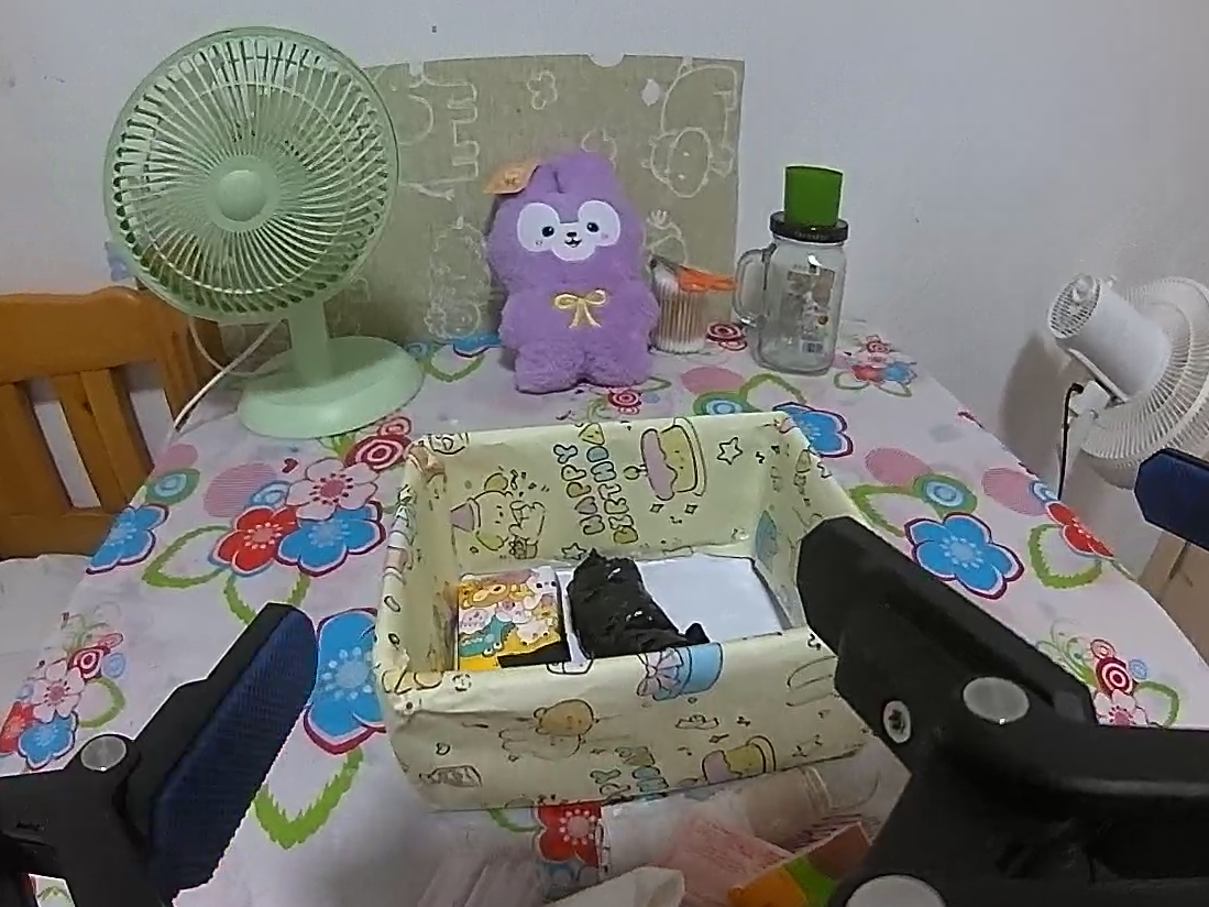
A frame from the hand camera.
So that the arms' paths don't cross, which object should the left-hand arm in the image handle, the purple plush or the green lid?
the purple plush
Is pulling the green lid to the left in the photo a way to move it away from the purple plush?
no
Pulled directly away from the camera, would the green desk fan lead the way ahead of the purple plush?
no
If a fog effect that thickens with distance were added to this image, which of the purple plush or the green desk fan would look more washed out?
the purple plush
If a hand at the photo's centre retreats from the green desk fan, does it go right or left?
right
